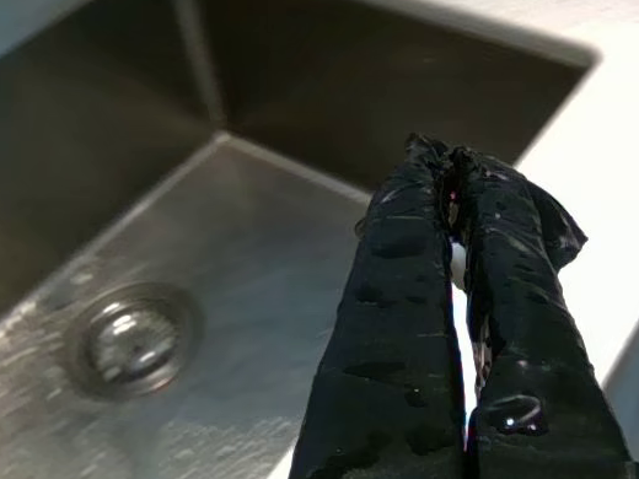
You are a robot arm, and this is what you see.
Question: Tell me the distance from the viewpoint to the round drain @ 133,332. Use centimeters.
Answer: 67.9

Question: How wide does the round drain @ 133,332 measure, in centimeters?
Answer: 10.8

